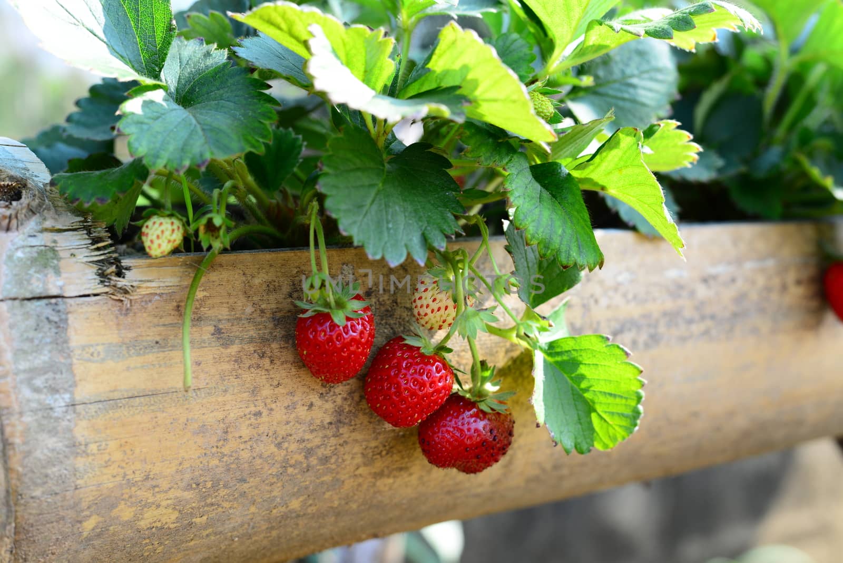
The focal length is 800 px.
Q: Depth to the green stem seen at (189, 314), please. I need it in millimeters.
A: 248 millimetres
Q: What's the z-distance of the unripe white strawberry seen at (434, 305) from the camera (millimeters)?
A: 276 millimetres
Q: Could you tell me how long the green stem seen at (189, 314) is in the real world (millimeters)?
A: 44 millimetres
